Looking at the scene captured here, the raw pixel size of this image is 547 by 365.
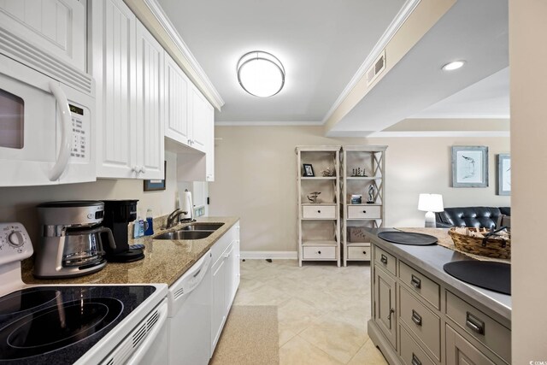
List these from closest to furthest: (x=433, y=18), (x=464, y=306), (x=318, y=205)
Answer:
1. (x=464, y=306)
2. (x=433, y=18)
3. (x=318, y=205)

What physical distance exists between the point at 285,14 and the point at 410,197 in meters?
3.74

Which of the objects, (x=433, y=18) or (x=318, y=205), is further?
(x=318, y=205)

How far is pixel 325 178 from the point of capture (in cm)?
376

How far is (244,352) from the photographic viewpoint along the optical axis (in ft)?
6.09

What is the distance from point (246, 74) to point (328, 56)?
2.48 ft

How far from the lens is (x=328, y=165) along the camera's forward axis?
412 centimetres

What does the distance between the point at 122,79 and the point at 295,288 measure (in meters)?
2.77

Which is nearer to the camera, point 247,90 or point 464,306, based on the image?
point 464,306

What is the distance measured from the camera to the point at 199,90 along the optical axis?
2486mm

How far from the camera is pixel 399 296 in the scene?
5.18 ft

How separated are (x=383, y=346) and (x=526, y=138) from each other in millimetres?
1745

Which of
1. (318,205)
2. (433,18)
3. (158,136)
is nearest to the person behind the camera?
(433,18)

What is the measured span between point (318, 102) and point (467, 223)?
3.14m

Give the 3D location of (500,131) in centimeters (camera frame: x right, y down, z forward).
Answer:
(380, -86, 394)

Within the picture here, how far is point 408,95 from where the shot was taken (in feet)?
7.26

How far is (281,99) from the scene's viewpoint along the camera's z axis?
311cm

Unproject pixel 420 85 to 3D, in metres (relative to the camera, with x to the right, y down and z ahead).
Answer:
(1.25, -0.82, 1.99)

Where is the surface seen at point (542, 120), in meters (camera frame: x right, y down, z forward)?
(0.70, -0.16, 0.61)

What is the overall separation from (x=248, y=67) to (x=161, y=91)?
828 mm

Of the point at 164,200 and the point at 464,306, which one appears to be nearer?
the point at 464,306

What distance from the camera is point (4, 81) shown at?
654 millimetres

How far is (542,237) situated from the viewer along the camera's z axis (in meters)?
0.61
